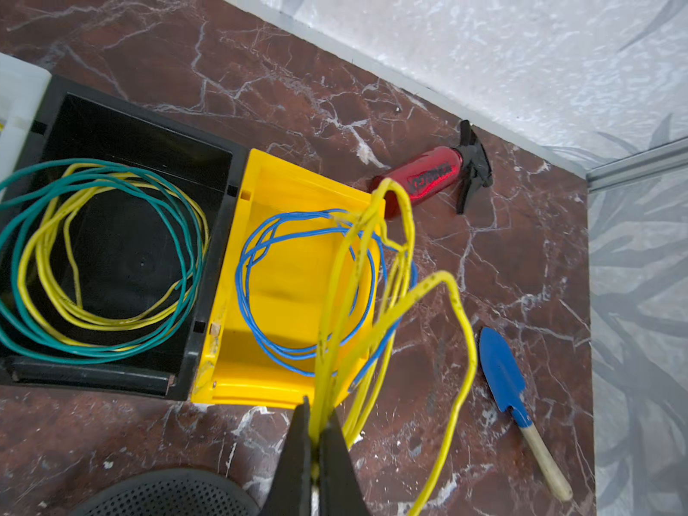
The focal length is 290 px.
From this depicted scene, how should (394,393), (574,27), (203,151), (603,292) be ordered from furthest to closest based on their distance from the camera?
(603,292)
(574,27)
(394,393)
(203,151)

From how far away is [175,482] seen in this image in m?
0.222

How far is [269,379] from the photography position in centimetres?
23.0

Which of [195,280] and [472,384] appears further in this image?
[472,384]

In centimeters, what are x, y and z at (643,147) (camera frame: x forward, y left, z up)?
(52.5, -48.6, 16.9)

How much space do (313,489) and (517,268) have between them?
17.87 inches

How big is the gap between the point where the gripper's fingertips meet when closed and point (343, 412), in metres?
0.221

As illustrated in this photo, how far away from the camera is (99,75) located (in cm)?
23.2

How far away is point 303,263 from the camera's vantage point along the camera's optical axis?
0.293 metres

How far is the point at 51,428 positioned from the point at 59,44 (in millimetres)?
289

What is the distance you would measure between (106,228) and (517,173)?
528mm

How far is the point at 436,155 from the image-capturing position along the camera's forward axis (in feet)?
1.107

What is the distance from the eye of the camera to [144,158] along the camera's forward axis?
0.221 m

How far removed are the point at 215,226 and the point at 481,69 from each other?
0.406 metres

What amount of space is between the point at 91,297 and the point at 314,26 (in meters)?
0.368

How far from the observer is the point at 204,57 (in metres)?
0.275

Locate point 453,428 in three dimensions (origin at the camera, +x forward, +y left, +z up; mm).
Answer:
(354, -126, -186)

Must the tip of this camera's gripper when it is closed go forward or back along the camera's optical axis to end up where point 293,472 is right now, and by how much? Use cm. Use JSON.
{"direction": "back", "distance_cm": 2.8}

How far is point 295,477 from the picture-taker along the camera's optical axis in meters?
0.064

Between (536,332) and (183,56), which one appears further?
(536,332)

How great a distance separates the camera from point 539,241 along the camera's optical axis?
1.548 ft

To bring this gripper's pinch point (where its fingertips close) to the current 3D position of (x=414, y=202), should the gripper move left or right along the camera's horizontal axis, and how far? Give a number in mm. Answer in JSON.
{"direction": "right", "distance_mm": 84}

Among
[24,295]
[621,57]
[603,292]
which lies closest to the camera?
[24,295]

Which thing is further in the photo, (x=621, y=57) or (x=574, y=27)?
(x=621, y=57)

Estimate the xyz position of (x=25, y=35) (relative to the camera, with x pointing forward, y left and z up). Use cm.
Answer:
(21.0, 26.1, 17.1)

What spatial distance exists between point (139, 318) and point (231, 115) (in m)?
0.196

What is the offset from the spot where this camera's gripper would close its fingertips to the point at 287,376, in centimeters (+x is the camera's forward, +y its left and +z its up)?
(15.5, 4.0, -4.6)
